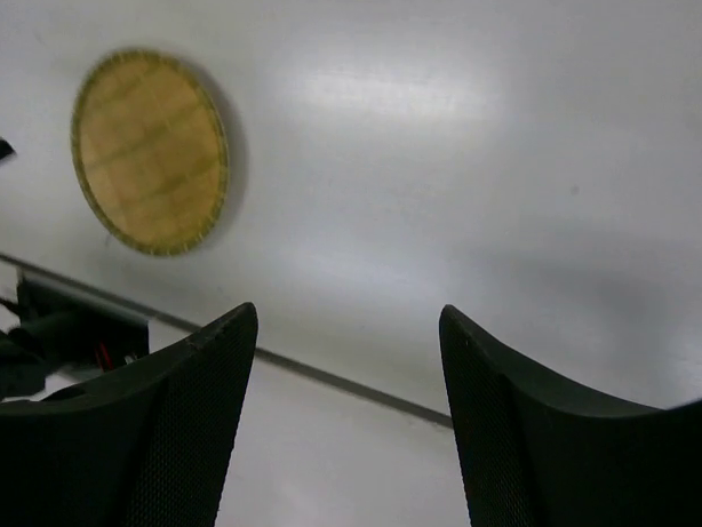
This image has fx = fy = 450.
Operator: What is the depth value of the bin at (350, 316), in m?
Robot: The camera is 0.378 meters from the bin at (350, 316).
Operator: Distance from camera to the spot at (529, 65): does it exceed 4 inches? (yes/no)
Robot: yes
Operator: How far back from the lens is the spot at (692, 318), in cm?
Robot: The spot at (692, 318) sits about 27.8 centimeters away.
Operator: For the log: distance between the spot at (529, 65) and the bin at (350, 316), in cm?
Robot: It comes to 22.8 centimeters.
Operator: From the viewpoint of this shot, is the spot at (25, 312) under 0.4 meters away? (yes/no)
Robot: no
